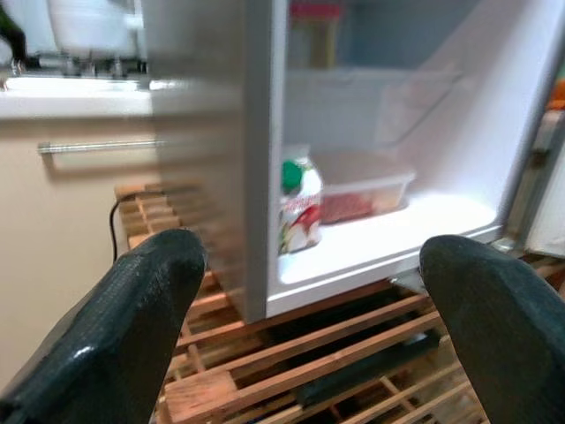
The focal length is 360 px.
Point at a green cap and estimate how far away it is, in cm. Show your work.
Location: (293, 172)
Edge pixels: (291, 191), (293, 162)
Apparent size = sqrt((293 - 291)^2 + (191 - 162)^2) = 29 px
Real size ≈ 2.9 cm
Depth = focal length * real size / apparent size = 360 * 2.9 / 29 = 36.0 cm
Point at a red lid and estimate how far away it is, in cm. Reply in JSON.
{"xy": [330, 12], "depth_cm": 37.5}
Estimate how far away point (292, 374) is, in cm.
30.7
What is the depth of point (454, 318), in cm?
8.7
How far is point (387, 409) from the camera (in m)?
0.47
